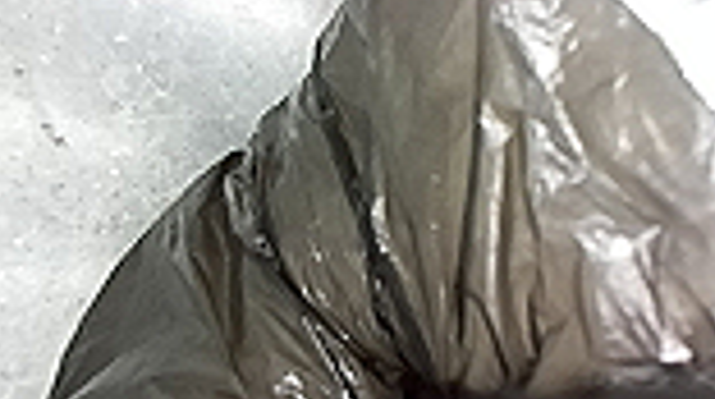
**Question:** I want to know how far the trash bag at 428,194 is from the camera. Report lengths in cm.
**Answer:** 12.0

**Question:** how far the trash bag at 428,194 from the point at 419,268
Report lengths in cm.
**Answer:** 2.2

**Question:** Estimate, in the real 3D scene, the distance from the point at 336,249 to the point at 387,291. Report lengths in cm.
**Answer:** 2.0

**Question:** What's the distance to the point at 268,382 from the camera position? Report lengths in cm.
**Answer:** 12.6

